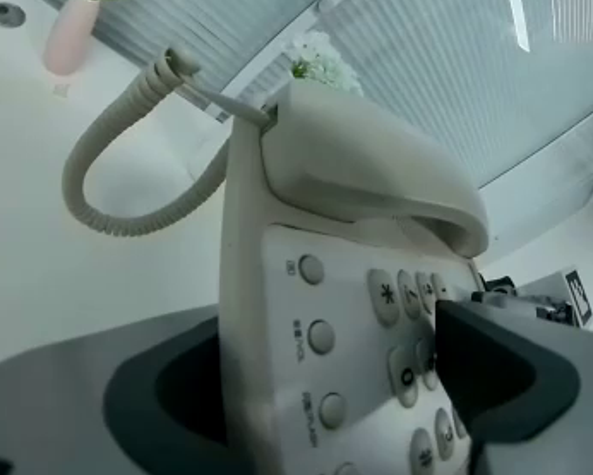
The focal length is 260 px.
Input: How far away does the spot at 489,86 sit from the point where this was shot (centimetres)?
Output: roughly 54.0 centimetres
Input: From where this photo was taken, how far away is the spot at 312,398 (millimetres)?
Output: roughly 73 millimetres
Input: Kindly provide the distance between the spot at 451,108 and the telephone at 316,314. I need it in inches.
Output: roughly 31.5 inches
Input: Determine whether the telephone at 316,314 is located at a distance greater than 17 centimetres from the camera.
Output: no
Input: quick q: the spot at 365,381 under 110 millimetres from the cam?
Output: yes
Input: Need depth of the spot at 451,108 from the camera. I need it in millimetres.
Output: roughly 610 millimetres
